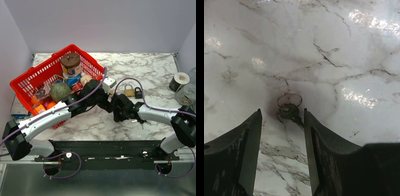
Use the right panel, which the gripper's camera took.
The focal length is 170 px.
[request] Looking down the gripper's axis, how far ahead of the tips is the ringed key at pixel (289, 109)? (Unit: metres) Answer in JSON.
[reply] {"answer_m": 0.008}
